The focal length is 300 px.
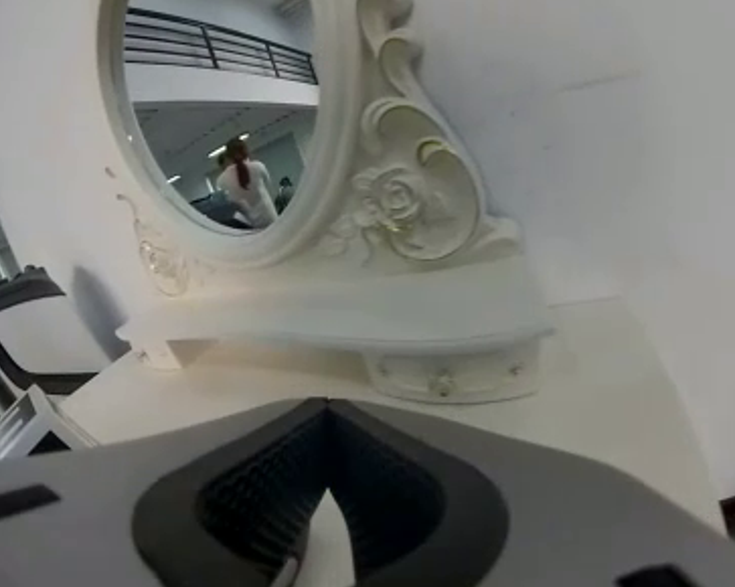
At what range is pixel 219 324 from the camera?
411mm

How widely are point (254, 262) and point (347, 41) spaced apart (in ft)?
1.056

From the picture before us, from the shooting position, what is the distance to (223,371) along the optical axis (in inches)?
18.45

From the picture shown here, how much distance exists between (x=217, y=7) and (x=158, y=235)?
191.63 inches

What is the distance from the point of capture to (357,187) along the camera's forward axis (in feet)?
1.118

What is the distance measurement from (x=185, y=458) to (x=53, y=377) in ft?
3.048

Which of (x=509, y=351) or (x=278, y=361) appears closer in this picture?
(x=509, y=351)

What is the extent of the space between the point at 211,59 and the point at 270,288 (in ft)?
14.672

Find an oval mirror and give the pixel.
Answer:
[209,63]

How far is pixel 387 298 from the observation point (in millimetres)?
349

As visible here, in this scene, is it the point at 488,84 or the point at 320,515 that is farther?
the point at 488,84

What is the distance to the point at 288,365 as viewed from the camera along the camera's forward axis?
0.439m

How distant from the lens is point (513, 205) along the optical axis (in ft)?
1.091

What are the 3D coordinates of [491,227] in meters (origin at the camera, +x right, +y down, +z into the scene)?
(0.134, -0.068, 0.317)

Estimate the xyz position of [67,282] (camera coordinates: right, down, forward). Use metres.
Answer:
(-1.213, -0.007, 0.916)

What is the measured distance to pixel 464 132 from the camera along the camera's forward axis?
30.9cm

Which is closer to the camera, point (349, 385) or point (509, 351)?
point (509, 351)

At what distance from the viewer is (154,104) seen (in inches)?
91.45
